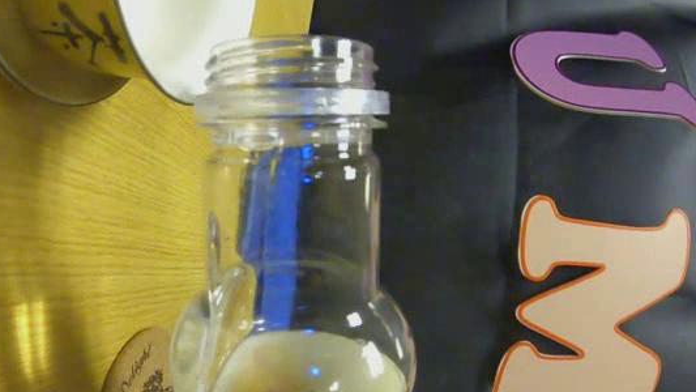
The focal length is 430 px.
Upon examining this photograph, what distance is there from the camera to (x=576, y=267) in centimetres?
53.4

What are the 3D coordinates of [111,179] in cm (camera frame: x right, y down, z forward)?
(-10.6, -1.0, 16.6)

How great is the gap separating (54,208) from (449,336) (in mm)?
511

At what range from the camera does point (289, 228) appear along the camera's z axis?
3.14 inches

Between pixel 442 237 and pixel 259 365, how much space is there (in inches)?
19.93

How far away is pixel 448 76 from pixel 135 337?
594mm

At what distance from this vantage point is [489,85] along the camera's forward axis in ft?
2.01

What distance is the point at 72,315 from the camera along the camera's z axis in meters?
0.13

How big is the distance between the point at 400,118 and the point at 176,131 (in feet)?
1.41

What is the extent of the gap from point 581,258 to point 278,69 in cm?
59.7

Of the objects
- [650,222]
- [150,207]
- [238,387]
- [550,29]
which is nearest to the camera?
[238,387]

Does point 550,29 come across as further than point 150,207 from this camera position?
Yes

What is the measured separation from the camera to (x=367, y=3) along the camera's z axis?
2.163 ft

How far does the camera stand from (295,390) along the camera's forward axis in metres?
0.07

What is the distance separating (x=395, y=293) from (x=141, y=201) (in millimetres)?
411

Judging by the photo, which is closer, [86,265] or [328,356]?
[328,356]

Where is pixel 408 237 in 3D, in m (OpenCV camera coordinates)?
(0.083, 0.063, 0.562)

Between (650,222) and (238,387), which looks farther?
(650,222)

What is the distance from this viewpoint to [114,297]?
0.17 m

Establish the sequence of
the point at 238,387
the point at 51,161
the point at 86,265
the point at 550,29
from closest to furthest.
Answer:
the point at 238,387 → the point at 51,161 → the point at 86,265 → the point at 550,29

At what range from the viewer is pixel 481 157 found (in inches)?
23.05

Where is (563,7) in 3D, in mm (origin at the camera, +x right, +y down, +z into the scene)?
(422, -415, 645)

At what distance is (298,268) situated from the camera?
0.264 feet
